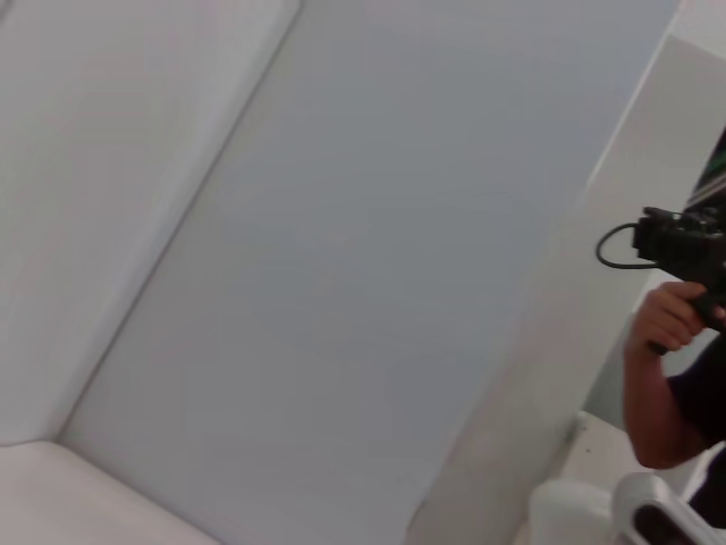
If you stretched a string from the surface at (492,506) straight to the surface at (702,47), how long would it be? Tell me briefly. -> Roughly 37.3 inches in a straight line.
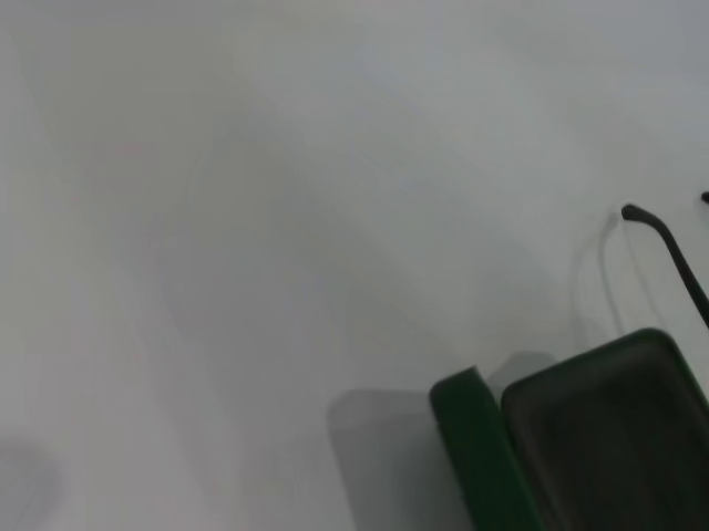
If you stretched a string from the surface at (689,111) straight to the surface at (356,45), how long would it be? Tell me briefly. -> Roughly 7.7 inches in a straight line.
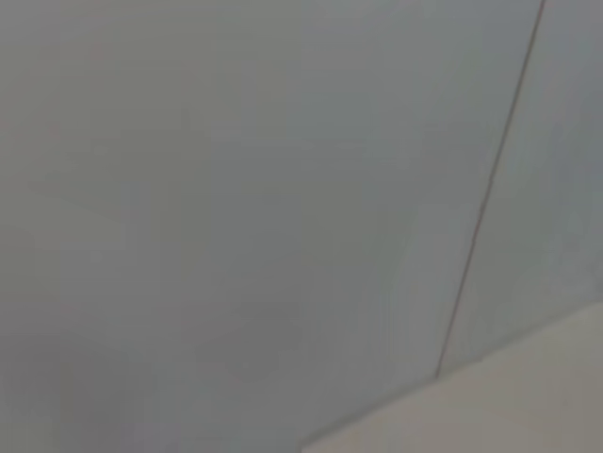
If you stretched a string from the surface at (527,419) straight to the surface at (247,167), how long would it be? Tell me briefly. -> Roughly 12.5 inches in a straight line.
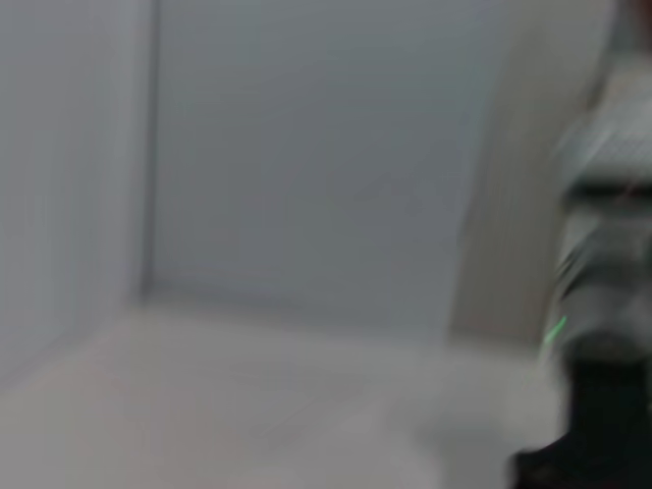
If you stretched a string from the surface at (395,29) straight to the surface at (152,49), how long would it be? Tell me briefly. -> Roughly 11.1 inches in a straight line.
